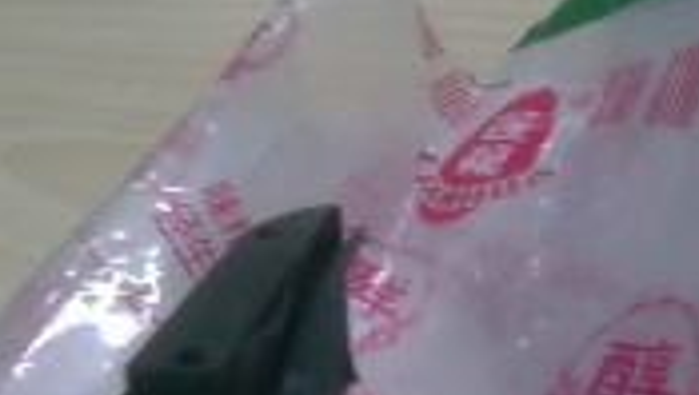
- the surface at (57, 65) behind the surface at (469, 53) (depth): 5.2 cm
- the surface at (485, 61) z-depth: 20.8 cm
- the surface at (525, 9) distance from lens: 21.6 cm
- the surface at (41, 173) depth value: 23.5 cm
- direct distance the surface at (41, 173)–the surface at (525, 9): 12.7 cm
